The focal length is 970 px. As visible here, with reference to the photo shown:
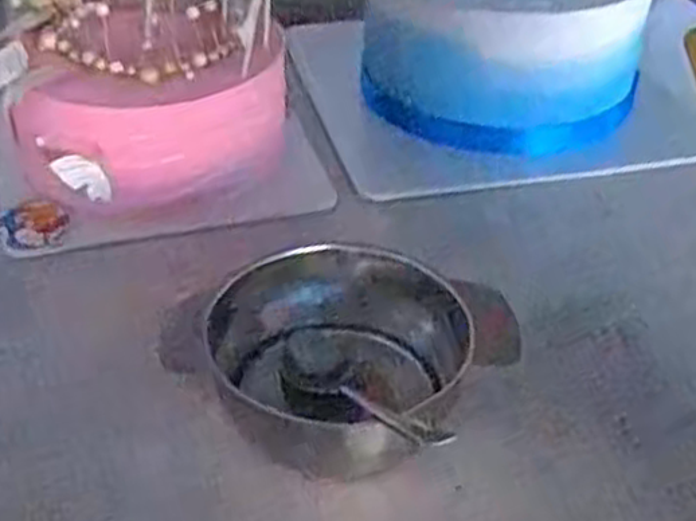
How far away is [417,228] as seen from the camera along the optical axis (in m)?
0.653

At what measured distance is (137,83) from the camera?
56.9 centimetres

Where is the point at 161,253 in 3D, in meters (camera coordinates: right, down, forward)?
(-0.117, -0.005, 0.603)

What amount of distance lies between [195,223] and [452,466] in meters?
0.242

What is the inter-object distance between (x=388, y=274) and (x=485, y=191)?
0.498ft

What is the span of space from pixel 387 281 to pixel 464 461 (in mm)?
115

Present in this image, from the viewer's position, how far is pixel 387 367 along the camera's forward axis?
0.515m

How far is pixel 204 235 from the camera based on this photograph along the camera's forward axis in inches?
23.78

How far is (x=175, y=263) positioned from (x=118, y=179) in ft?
0.211

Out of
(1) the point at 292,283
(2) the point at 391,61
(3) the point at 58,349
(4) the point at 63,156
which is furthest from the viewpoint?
(2) the point at 391,61

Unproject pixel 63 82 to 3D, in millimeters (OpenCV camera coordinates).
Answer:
(-172, -108, 580)

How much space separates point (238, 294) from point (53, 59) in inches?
7.92

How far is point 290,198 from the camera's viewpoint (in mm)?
621

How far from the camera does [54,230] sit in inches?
23.45

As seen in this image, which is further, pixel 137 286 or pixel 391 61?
pixel 391 61

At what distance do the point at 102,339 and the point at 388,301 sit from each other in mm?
228

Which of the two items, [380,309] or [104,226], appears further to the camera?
[104,226]

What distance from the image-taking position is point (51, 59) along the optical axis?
1.919 ft

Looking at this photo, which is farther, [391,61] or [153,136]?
[391,61]

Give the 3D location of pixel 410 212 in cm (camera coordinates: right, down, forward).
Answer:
(4.1, -3.2, 64.4)

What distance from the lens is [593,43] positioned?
690 mm

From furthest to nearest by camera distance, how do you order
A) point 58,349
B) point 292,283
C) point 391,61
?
point 391,61, point 58,349, point 292,283

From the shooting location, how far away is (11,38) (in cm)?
59.4
